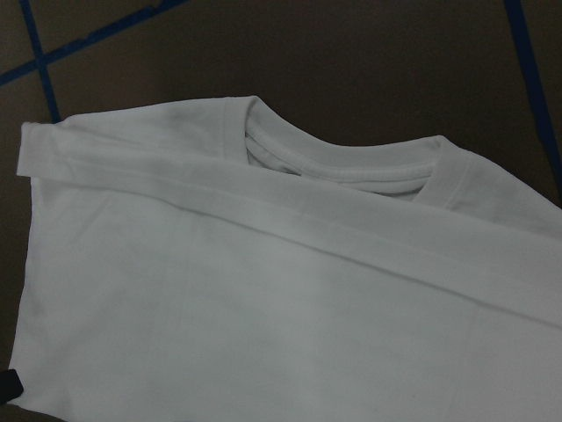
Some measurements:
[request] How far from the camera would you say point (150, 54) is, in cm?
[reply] 35.1 cm
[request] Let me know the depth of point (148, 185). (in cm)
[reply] 35.7 cm
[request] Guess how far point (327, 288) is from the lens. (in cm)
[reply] 32.6 cm
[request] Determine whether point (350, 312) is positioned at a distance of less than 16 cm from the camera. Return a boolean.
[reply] False
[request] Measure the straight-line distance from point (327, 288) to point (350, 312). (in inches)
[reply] 1.0 in
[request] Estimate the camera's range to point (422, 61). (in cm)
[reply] 29.9 cm
